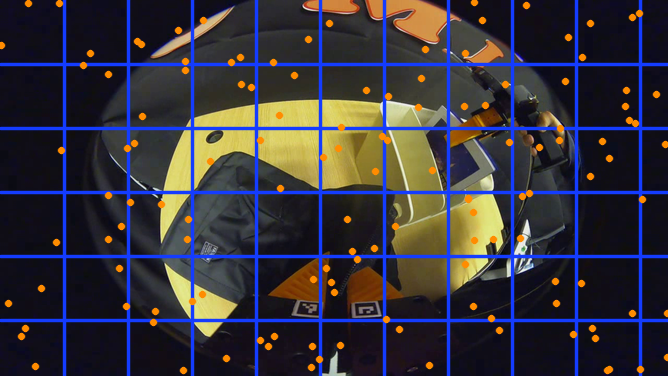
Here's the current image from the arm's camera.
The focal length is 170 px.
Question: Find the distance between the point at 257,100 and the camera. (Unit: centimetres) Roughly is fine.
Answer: 45 cm

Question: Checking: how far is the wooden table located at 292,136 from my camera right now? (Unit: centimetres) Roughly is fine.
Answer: 43 cm

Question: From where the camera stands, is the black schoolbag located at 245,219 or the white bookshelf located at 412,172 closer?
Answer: the black schoolbag

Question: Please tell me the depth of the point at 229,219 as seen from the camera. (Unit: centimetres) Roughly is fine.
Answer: 27 cm

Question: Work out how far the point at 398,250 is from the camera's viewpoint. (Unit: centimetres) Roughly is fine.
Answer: 35 cm

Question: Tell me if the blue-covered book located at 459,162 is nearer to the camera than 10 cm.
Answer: no

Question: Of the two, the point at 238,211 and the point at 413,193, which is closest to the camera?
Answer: the point at 238,211

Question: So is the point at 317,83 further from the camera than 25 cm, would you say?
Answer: yes

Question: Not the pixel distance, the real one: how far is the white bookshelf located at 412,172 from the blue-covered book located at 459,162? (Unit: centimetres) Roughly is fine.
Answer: 11 cm

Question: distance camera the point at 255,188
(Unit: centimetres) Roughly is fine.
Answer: 30 cm

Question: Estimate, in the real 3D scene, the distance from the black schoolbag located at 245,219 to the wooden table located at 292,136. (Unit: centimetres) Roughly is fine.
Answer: 28 cm

